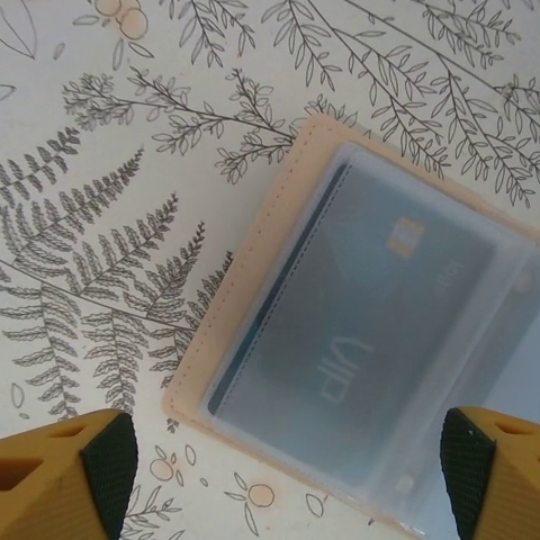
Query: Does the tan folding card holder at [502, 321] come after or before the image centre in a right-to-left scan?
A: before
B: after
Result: A
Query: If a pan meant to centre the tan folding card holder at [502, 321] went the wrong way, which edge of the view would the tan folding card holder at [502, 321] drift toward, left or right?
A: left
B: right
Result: B
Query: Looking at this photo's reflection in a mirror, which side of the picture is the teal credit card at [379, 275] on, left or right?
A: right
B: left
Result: B
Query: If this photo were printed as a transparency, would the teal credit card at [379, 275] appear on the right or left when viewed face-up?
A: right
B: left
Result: A
